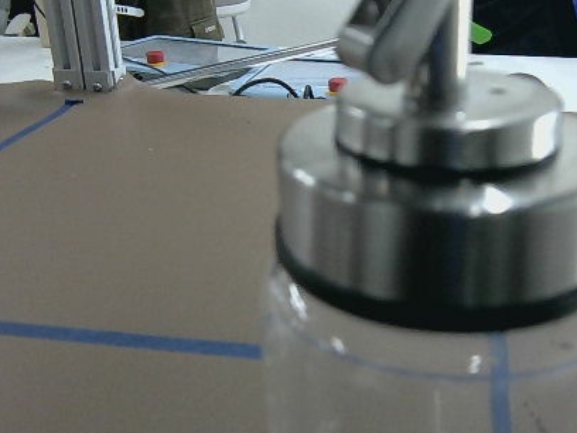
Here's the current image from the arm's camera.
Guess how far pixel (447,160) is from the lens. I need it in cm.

~11.2 centimeters

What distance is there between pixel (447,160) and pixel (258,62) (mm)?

~959 millimeters

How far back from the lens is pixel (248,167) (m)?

~0.516 meters

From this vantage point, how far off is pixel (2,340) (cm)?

~33.3 centimeters

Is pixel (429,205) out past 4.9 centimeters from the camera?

yes

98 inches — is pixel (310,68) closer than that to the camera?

yes

